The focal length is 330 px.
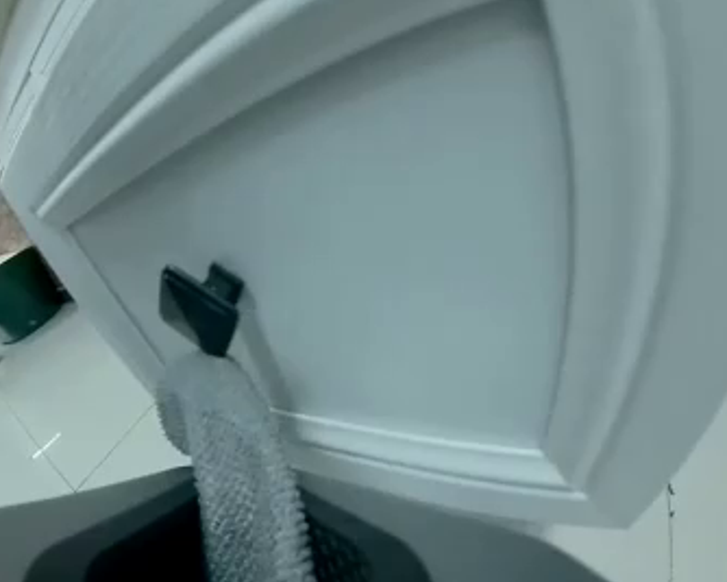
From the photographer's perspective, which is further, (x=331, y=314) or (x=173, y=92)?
(x=331, y=314)

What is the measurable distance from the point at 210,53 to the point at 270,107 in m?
0.018

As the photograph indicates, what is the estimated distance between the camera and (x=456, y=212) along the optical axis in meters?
0.073

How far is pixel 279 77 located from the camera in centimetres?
6.1

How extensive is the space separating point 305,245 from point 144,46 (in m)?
0.067

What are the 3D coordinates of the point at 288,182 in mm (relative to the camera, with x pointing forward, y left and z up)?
(81, 18, 28)

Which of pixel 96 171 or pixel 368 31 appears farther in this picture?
pixel 96 171

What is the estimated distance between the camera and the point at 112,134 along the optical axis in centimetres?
7.4

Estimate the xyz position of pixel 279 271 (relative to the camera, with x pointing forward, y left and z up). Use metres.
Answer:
(0.100, 0.025, 0.006)

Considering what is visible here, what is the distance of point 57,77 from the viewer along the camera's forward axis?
0.067m

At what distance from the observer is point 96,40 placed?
0.055 m

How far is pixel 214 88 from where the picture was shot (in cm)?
6.4

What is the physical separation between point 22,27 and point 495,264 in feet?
2.124

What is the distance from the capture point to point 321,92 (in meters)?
0.065

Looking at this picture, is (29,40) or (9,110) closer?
(29,40)

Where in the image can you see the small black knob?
(196, 304)

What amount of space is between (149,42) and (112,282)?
0.452 feet

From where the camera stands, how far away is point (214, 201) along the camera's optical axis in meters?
0.091
